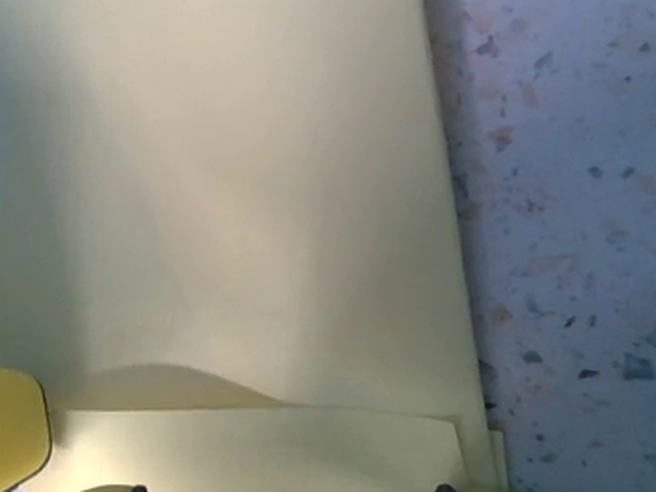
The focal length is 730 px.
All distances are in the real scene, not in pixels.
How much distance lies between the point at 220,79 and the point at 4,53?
0.199 ft

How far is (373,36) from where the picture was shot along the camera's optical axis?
92mm

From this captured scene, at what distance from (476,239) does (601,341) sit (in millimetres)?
18

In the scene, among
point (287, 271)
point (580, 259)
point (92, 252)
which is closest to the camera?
point (580, 259)

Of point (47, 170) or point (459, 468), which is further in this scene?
point (47, 170)

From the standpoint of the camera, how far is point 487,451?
90 mm

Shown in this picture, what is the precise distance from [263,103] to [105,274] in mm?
47

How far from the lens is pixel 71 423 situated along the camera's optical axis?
0.141m

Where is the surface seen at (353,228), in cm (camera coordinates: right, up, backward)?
(0.3, 0.2, -9.7)

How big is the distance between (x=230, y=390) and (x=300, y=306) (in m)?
0.021

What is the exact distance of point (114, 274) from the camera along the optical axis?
127 millimetres

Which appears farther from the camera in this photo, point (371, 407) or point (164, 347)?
point (164, 347)

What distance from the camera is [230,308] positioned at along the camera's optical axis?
0.111 m

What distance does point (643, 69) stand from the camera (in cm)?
7.6

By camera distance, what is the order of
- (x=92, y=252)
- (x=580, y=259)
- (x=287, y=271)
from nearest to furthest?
(x=580, y=259)
(x=287, y=271)
(x=92, y=252)

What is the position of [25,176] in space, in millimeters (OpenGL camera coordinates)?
(-60, 14, -142)

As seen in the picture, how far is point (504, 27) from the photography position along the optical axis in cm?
8.3

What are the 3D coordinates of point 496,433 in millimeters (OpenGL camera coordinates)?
(20, -23, -90)

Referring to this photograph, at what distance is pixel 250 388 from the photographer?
0.364ft

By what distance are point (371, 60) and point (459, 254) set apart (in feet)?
0.087

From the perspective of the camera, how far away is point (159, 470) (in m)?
0.126

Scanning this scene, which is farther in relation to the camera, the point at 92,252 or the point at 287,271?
the point at 92,252
